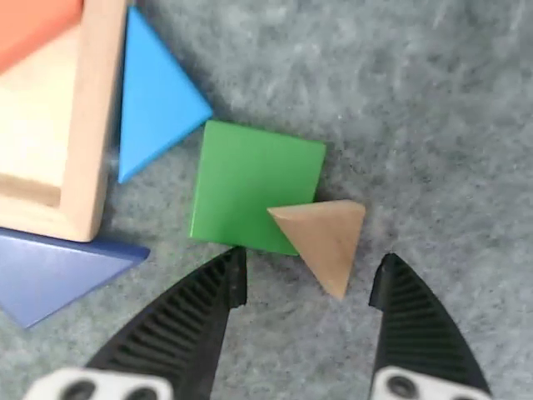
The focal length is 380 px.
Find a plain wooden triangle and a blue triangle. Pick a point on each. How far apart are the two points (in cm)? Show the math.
Plain wooden triangle: at (324, 237), depth ≈ 11.6 cm
Blue triangle: at (154, 100), depth ≈ 10.8 cm
Gap in the image plane ≈ 6.4 cm
Depth gap = 11.6 - 10.8 = 0.8 cm
Total distance = √(gap in the image plane² + depth gap²) = √(6.4² + 0.8²) = 6.4 cm
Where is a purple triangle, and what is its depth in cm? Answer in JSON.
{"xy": [50, 267], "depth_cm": 11.9}
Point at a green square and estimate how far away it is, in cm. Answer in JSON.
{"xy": [256, 186], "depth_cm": 11.6}
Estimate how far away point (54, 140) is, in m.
0.114
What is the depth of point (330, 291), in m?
0.126
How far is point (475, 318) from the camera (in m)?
0.144
